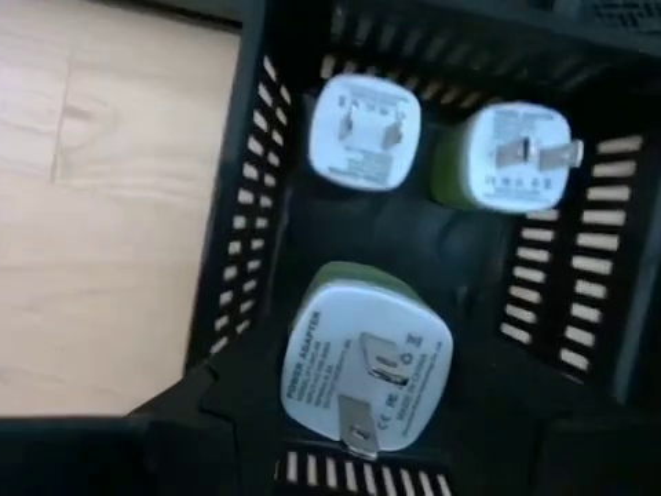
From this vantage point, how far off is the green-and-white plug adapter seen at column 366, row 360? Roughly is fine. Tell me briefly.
The green-and-white plug adapter seen at column 366, row 360 sits 0.08 metres from the camera.

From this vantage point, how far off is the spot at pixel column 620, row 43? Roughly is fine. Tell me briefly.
The spot at pixel column 620, row 43 sits 0.11 metres from the camera.

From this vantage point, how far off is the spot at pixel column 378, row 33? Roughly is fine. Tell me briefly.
The spot at pixel column 378, row 33 sits 0.13 metres from the camera.

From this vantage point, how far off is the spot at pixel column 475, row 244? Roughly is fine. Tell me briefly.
The spot at pixel column 475, row 244 sits 0.17 metres from the camera.

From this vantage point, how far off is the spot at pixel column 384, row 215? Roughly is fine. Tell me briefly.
The spot at pixel column 384, row 215 sits 0.16 metres from the camera.

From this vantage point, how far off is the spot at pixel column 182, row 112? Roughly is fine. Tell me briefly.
The spot at pixel column 182, row 112 sits 0.16 metres from the camera.

